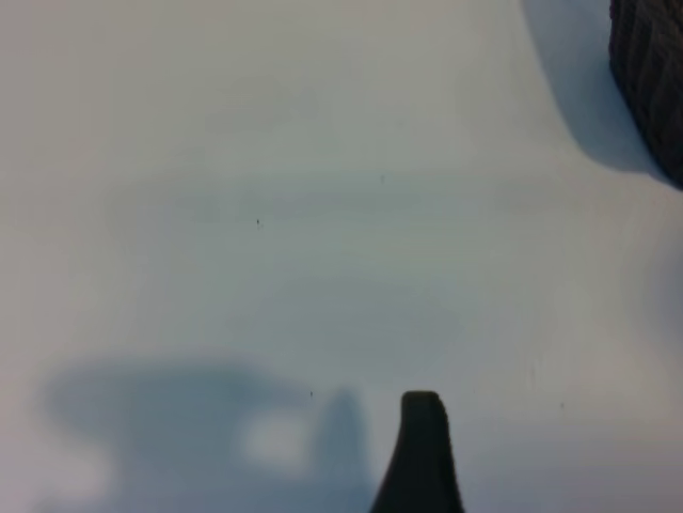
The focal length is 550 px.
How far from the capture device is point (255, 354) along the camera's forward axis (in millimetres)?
266

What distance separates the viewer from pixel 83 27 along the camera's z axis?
1.203 ft

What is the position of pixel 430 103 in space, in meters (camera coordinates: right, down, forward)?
(0.052, -0.088, 0.348)

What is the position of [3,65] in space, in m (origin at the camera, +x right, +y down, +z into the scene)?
(-0.215, -0.110, 0.347)

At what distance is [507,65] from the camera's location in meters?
0.367

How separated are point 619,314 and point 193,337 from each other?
215 mm

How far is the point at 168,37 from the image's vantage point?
36.5 cm

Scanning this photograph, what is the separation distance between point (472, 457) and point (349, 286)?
0.099m

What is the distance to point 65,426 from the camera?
24.7cm

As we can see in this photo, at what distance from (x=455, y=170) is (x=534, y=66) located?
0.105 m

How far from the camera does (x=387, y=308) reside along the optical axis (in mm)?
280

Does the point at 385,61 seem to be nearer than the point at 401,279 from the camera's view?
No

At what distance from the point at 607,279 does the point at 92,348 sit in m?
0.263

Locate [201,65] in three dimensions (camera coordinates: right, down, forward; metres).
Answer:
(-0.094, -0.113, 0.355)

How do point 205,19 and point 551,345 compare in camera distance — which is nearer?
point 551,345

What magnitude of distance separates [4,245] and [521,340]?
0.269 m

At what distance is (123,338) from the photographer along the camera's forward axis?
0.267 meters

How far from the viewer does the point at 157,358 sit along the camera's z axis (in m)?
0.264

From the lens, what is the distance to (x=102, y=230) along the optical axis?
29.5 cm

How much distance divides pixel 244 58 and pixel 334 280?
0.168 meters
